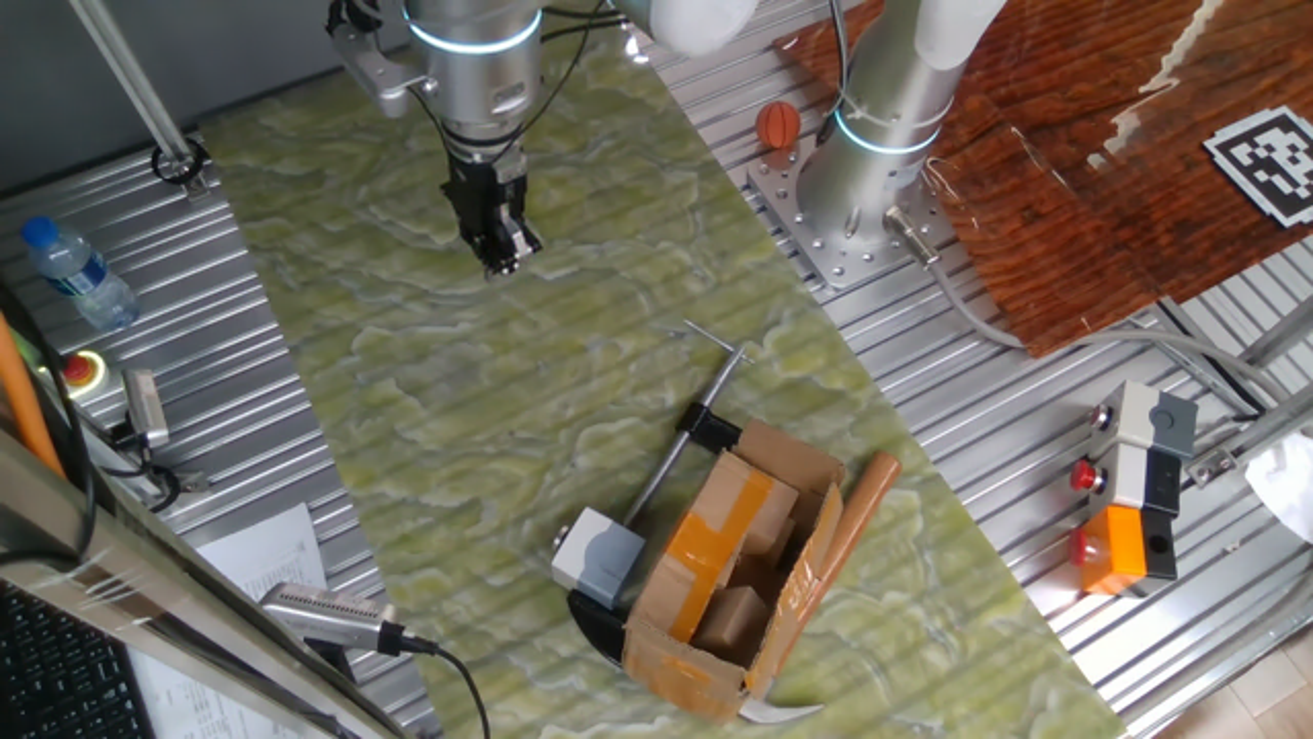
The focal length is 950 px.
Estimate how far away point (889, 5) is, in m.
0.94
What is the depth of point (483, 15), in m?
0.66
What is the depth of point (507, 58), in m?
0.71
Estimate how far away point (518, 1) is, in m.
0.67
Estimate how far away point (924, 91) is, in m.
0.99
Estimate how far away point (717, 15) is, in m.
0.65
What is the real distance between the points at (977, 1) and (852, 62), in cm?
16.9
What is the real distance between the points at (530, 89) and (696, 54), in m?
0.15
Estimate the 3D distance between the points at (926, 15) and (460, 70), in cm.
45.6
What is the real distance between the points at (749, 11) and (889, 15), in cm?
33.3
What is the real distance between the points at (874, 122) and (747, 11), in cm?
41.6
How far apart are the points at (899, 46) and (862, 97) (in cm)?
8.7
